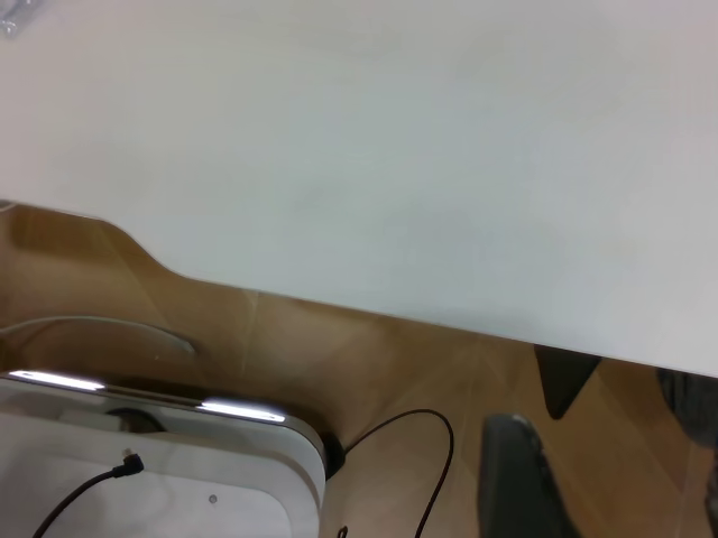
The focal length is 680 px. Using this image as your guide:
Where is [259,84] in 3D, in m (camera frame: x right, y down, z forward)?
(-0.056, -0.114, 0.409)

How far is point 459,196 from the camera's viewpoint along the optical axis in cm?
41.2

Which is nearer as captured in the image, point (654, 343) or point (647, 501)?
point (654, 343)

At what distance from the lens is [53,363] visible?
45.95 inches

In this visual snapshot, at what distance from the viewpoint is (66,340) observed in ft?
3.83

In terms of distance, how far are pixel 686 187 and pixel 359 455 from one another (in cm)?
87.2

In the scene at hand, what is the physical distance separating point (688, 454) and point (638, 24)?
3.315 ft

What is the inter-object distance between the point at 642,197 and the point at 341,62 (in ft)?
0.65

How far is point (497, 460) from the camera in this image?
10.6 centimetres

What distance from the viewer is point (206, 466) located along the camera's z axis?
2.310ft

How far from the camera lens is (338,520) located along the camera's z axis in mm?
1185

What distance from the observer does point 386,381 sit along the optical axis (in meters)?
1.18

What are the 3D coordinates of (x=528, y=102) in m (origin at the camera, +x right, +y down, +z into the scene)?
(0.106, -0.104, 0.413)

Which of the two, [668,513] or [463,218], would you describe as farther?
[668,513]

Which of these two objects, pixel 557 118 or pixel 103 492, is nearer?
pixel 557 118

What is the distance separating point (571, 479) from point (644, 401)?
186 millimetres

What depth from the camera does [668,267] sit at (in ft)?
1.36

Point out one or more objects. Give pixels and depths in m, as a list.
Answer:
- brown floor (370, 359): 1.177 m
